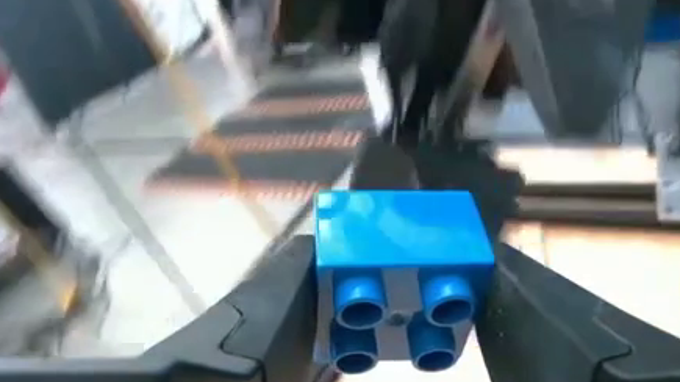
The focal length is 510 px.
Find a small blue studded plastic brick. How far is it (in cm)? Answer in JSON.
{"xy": [404, 249], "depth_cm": 9.1}
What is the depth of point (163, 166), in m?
3.364
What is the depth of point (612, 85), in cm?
10.8
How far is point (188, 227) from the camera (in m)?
2.598
